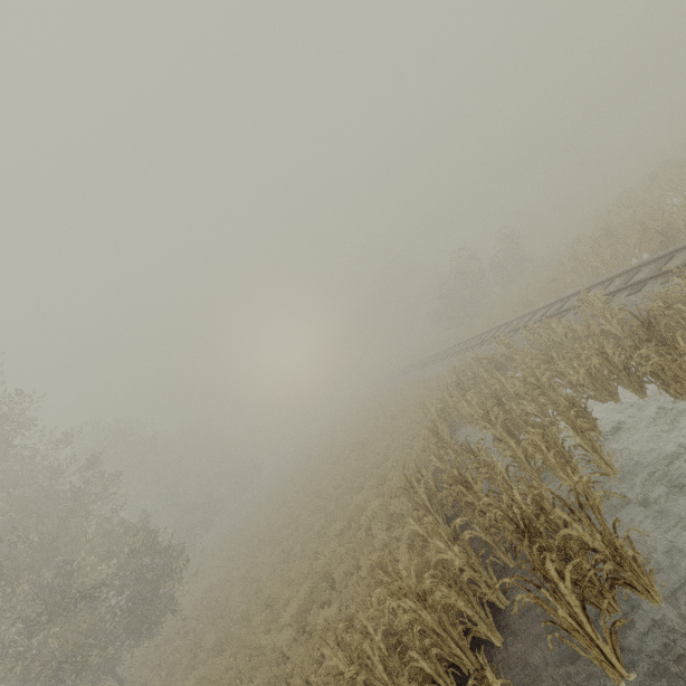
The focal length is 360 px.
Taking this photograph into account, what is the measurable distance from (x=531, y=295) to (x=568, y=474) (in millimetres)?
22202

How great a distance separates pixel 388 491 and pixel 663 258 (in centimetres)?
1293

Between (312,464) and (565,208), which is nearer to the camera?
(312,464)

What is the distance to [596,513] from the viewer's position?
16.2 ft

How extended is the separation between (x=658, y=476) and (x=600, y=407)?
3.31 m

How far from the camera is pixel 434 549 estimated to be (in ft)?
26.8

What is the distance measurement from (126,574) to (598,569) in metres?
19.4

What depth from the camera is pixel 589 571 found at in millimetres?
4986

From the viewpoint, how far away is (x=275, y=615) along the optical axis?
12275 mm

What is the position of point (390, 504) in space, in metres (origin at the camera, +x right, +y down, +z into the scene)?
(1.66, 5.65, 12.54)

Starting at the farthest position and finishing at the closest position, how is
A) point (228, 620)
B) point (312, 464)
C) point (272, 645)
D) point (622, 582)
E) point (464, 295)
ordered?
point (464, 295) → point (312, 464) → point (228, 620) → point (272, 645) → point (622, 582)

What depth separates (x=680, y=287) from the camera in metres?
8.09

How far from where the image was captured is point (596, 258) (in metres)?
17.2

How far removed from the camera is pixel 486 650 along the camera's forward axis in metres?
5.92

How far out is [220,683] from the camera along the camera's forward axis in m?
10.5

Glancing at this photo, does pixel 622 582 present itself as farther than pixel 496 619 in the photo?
No

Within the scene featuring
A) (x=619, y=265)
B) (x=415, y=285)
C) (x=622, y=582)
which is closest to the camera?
(x=622, y=582)

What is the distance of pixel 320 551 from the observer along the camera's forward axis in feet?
47.0

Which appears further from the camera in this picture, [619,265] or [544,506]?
[619,265]

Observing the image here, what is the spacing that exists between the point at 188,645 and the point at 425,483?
14.2 m

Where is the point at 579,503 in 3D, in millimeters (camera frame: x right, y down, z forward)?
(3251, 2207, 4941)
